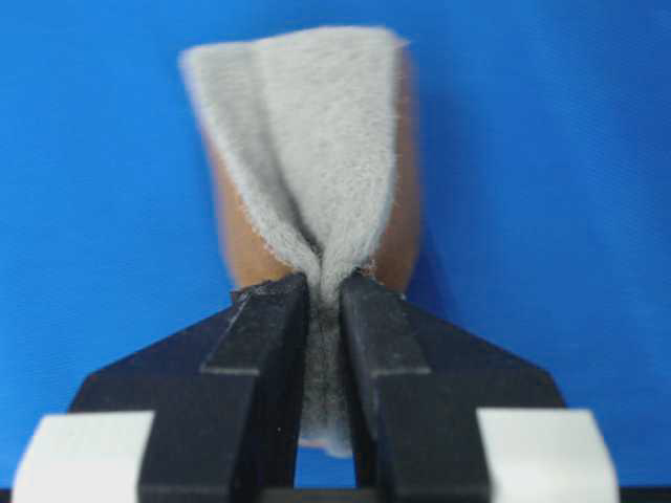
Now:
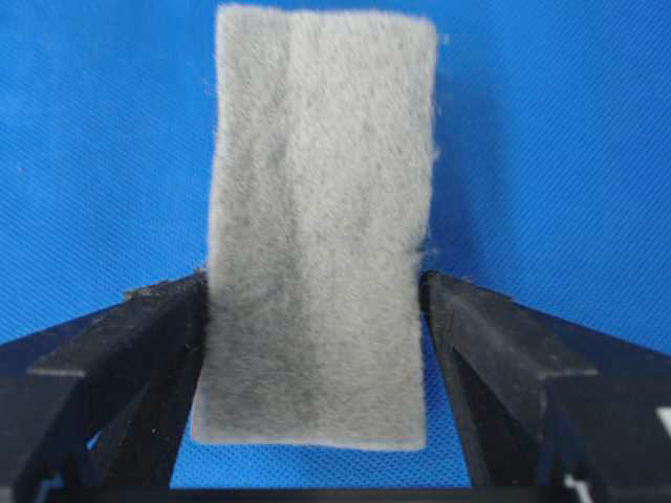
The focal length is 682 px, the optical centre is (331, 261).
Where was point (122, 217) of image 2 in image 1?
out of view
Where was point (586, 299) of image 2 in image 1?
hidden
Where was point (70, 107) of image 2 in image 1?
out of view
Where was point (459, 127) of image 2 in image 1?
hidden
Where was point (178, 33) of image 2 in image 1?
out of view
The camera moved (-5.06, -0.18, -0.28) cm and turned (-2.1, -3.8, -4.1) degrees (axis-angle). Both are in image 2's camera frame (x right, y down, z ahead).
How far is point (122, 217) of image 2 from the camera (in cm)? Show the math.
In image 1: out of view, so can't triangulate
Depth by eye ≈ 19.7 cm
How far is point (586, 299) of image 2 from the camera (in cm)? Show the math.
In image 1: hidden, so can't triangulate
Depth by eye ≈ 18.9 cm
